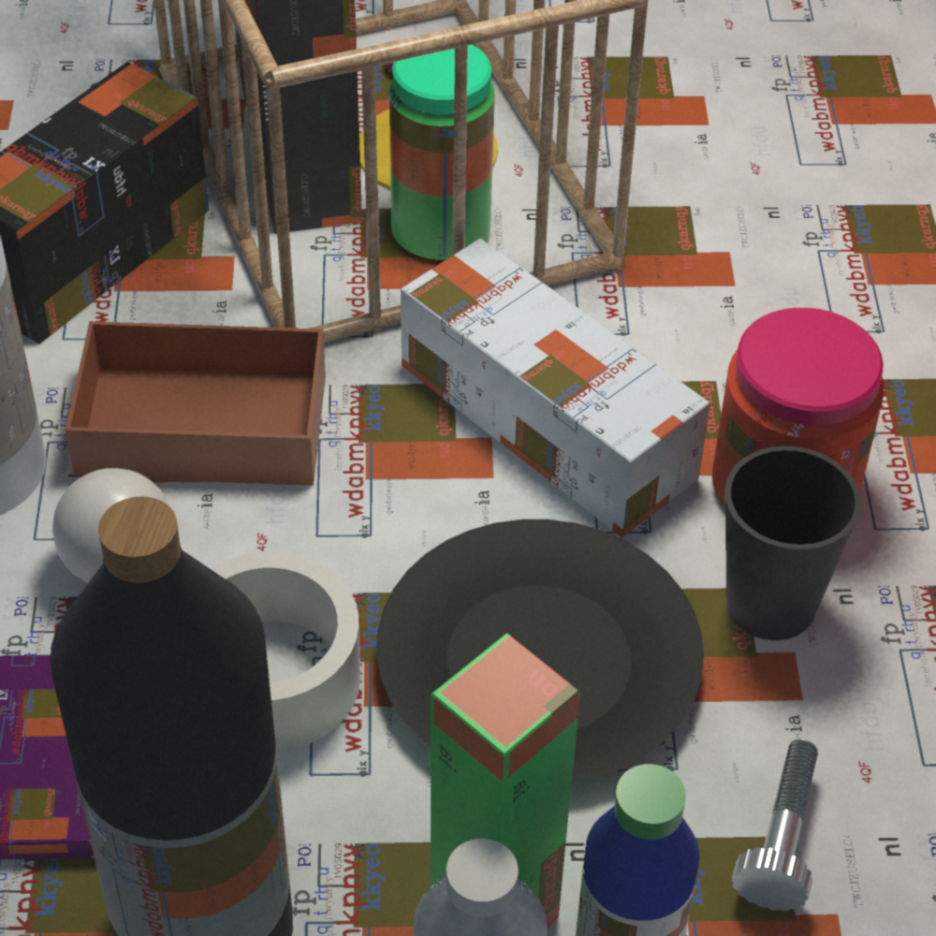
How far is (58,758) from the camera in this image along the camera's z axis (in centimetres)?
106.7

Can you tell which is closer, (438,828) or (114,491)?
(438,828)

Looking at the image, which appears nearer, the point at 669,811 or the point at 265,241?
the point at 669,811

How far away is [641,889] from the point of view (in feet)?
2.97

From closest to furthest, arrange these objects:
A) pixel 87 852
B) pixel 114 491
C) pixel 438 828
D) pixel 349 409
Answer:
pixel 438 828, pixel 87 852, pixel 114 491, pixel 349 409

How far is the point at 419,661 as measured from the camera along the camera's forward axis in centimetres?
111.6

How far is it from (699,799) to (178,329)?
0.42 meters

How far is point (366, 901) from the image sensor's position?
40.58 inches

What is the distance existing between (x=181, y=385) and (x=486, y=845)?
478 millimetres

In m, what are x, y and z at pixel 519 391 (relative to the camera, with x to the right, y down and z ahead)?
(0.029, -0.044, 1.187)

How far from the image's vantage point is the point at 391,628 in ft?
3.69

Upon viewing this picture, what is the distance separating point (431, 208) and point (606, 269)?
0.12 metres

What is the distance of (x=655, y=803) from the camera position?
2.903 feet

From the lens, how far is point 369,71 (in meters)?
1.14

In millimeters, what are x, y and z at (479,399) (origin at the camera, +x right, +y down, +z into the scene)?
(7, -41, 1226)

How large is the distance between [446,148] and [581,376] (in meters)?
0.18

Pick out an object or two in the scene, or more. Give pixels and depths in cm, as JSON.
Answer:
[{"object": "tray", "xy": [198, 402], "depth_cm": 125.0}]

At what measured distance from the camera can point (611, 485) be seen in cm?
116.6
